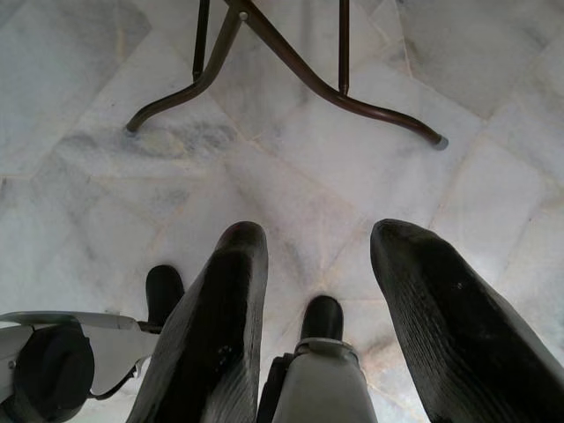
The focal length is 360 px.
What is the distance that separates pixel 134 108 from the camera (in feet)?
2.52

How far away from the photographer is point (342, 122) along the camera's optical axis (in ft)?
2.35

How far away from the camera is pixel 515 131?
68.3 centimetres

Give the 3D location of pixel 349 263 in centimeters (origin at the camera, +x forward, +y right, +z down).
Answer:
(65.7, 12.4, 9.9)

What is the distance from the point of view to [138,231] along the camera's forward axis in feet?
2.33

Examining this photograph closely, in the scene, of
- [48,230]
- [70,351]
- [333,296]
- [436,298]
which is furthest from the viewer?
[48,230]

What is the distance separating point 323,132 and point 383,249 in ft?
2.12

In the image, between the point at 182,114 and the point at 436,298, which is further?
the point at 182,114

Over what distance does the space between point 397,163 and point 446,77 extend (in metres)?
0.21

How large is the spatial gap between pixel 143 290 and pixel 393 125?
23.04 inches

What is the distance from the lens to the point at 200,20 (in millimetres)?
633

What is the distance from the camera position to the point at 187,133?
2.434ft

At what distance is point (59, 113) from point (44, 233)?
0.27 metres

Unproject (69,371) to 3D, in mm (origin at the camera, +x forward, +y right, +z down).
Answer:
(324, -195, 148)

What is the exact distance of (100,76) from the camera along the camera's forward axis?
80.3 centimetres

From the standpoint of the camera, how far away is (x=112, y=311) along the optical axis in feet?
2.24

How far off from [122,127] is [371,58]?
548 millimetres

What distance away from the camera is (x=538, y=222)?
647 millimetres

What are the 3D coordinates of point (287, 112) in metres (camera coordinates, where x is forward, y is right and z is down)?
(0.730, 0.011, -0.199)

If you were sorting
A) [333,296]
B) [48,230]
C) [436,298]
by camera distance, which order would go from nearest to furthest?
1. [436,298]
2. [333,296]
3. [48,230]

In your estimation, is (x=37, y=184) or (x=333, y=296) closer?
(x=333, y=296)

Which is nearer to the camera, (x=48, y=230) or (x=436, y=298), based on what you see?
(x=436, y=298)
